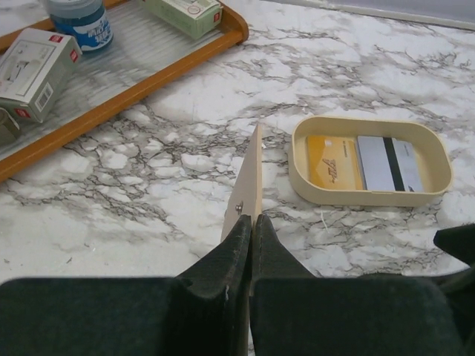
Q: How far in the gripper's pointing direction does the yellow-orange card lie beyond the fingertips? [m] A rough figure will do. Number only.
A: 0.18
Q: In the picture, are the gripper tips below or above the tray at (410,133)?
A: below
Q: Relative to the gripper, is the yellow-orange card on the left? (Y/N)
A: N
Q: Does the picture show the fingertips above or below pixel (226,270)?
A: above
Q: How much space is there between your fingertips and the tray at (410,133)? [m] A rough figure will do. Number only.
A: 0.33
